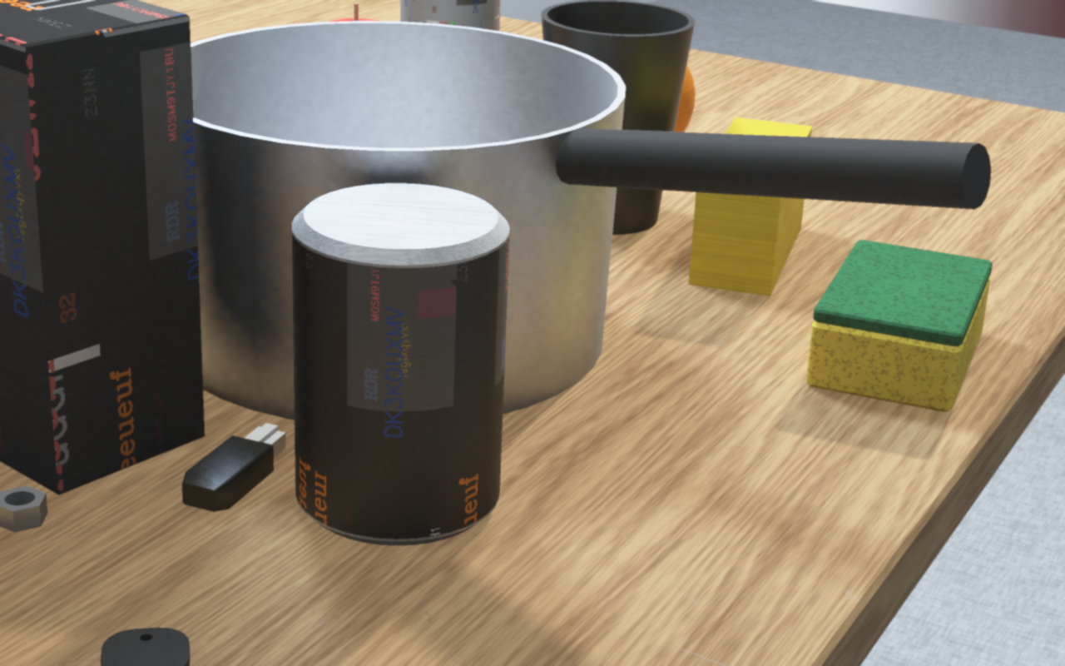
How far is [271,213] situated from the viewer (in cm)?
66.9

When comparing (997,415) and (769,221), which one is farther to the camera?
(769,221)

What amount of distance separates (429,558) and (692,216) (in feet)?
1.25

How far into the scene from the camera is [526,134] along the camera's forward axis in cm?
83.0

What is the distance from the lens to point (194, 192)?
64.6 centimetres

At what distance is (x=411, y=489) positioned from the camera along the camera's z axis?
0.60 m

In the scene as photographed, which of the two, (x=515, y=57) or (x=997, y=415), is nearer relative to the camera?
(x=997, y=415)

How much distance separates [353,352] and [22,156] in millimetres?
129

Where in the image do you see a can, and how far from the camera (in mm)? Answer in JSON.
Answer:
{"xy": [398, 361], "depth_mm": 584}

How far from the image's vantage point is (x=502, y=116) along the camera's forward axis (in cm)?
83.5

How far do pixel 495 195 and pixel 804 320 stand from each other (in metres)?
0.21

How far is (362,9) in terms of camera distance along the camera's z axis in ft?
4.43

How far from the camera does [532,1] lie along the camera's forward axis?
4.86 m

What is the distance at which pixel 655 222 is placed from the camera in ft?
3.05

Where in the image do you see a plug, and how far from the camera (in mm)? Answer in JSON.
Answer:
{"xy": [232, 469], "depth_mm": 638}

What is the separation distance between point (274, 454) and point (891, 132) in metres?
0.57

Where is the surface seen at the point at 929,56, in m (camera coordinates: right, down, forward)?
(1.070, -0.745, 4.783)

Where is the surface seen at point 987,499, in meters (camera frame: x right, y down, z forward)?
(0.633, 0.232, 2.471)

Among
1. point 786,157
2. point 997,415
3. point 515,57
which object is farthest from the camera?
point 515,57
